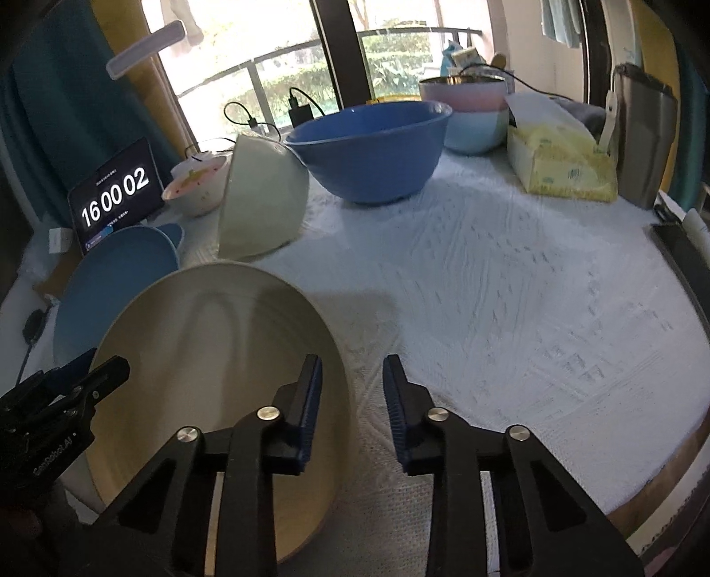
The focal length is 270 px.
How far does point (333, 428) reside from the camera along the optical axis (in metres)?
0.119

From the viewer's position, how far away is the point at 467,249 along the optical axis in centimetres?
19.3

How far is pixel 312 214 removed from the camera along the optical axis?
0.279 metres

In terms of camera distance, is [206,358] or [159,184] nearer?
[206,358]

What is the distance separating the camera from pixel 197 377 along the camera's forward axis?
157 millimetres

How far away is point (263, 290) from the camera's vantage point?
16.6 cm

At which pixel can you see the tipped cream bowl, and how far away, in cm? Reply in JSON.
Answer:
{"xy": [262, 204], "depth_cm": 18.7}

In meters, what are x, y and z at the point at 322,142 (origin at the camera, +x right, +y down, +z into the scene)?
(-0.022, -0.110, 0.183)

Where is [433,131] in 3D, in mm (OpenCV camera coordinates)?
(65, -126, 184)

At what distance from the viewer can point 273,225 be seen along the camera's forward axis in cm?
20.4

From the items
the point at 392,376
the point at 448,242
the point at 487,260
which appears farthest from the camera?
the point at 448,242

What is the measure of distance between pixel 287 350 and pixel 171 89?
57.2 centimetres

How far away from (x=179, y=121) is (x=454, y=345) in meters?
0.594

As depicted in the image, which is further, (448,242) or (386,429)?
(448,242)

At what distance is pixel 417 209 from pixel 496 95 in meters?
0.185

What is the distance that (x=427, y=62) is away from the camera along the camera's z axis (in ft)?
4.858

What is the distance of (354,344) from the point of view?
162mm

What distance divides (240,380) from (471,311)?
0.149 meters
